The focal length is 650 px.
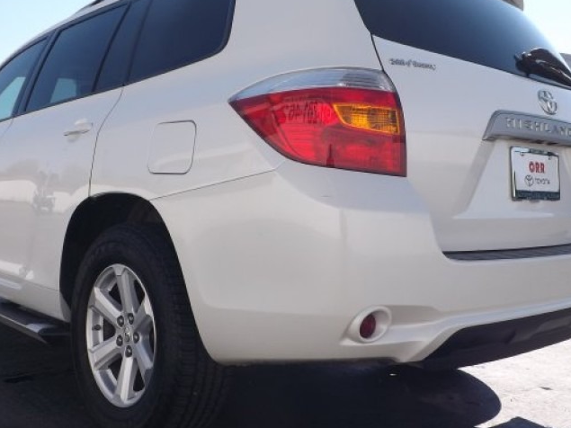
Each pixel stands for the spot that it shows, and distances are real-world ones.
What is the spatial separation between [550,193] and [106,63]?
2023mm

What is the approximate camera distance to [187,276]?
2192 millimetres

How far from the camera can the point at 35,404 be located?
9.70 ft

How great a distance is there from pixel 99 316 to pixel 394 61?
158cm

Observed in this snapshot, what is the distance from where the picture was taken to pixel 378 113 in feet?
6.60

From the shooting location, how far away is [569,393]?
11.3 feet

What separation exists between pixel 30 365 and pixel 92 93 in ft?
5.39

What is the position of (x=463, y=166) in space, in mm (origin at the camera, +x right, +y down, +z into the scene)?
(597, -160, 2210)

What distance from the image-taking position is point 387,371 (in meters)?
3.72

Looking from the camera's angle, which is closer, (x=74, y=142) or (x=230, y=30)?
(x=230, y=30)

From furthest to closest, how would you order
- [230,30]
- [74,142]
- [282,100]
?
[74,142] → [230,30] → [282,100]

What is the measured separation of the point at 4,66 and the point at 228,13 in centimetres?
248

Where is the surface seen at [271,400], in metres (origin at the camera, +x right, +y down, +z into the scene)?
(-0.07, 0.88, 3.12)

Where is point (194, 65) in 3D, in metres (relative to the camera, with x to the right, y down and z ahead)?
(-0.34, -0.56, 2.43)

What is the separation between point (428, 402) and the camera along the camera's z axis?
10.6 ft

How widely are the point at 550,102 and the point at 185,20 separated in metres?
1.50

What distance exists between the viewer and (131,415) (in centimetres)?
239

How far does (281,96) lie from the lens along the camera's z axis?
2020 mm

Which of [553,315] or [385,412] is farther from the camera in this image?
[385,412]

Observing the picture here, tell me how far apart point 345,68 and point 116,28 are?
5.07 feet

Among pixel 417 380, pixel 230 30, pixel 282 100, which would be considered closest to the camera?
pixel 282 100

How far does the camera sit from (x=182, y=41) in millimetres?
2603

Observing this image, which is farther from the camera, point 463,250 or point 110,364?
point 110,364
